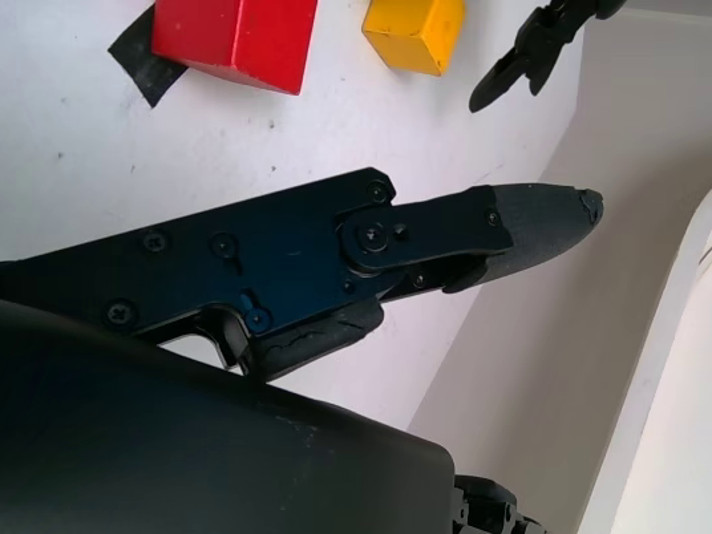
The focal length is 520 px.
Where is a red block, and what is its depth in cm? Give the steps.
Position in the image: (253, 43)
Opposite edges: (153, 47), (307, 47)
Size in the image = 307 - 153 = 154 px
True size ≈ 6.3 cm
Distance = focal length * true size / size in the image = 520 * 6.3 / 154 = 21.3 cm
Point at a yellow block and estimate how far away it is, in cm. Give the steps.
Position in the image: (415, 33)
Opposite edges: (367, 37), (457, 37)
Size in the image = 457 - 367 = 90 px
True size ≈ 6.0 cm
Distance = focal length * true size / size in the image = 520 * 6.0 / 90 = 34.7 cm
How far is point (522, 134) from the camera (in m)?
0.684
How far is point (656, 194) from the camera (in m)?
0.887
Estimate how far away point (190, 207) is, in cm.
26.2
